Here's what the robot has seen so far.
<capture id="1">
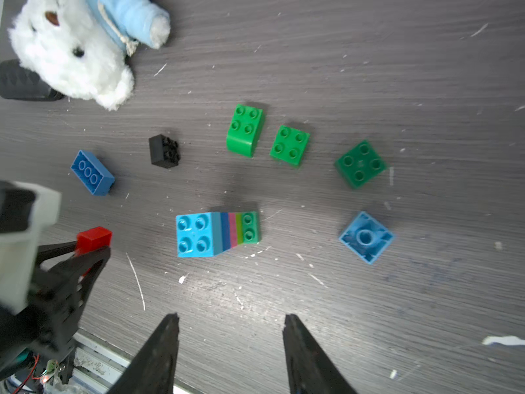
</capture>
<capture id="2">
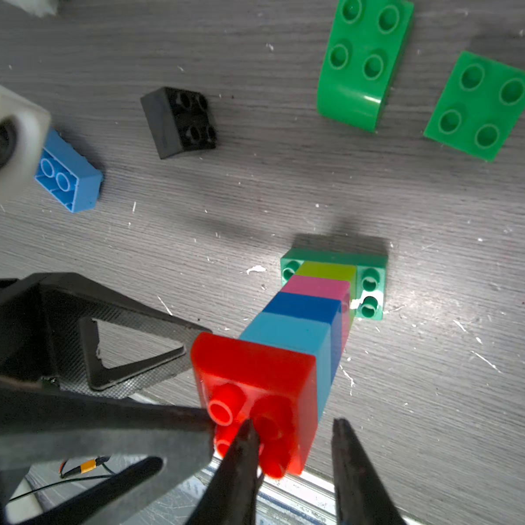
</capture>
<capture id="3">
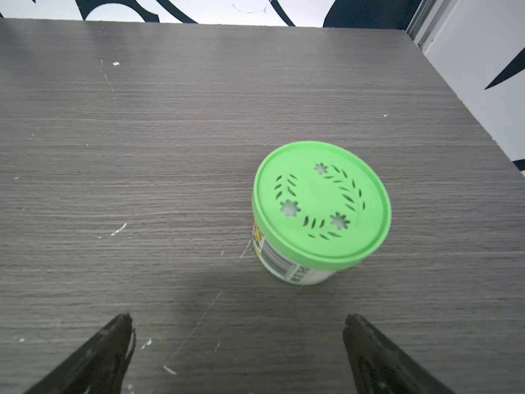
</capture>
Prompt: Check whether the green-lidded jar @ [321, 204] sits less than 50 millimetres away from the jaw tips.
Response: No

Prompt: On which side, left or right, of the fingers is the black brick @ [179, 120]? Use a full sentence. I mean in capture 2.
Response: To center on the black brick @ [179, 120], the arm must translate left.

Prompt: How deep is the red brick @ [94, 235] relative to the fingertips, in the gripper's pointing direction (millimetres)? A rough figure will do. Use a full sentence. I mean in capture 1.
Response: The axial distance from the jaws to the red brick @ [94, 235] is 148 millimetres.

